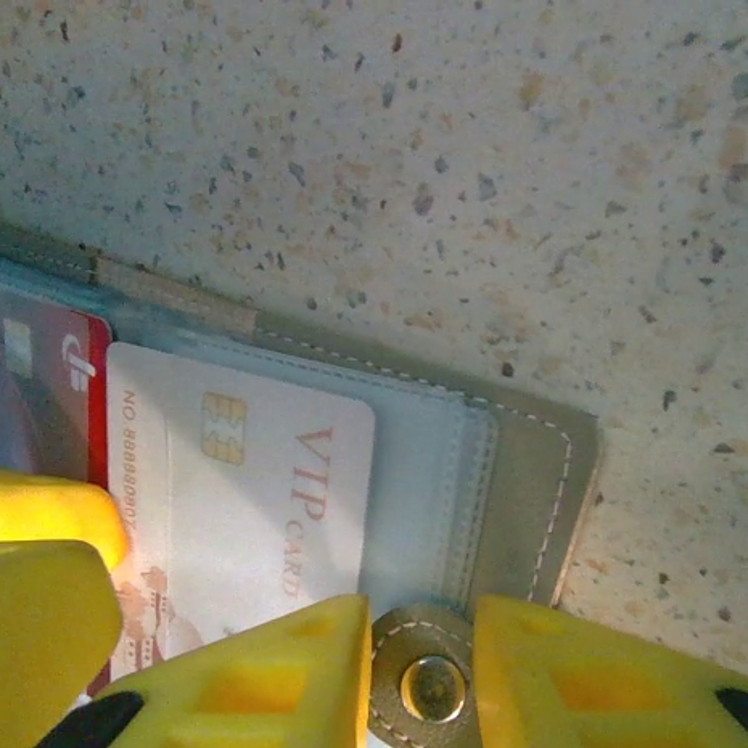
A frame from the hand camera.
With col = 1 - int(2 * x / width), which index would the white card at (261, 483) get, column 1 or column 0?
Column 1.
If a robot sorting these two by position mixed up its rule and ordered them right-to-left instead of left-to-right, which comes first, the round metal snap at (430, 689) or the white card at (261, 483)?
The round metal snap.
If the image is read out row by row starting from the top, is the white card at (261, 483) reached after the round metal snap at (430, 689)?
No.
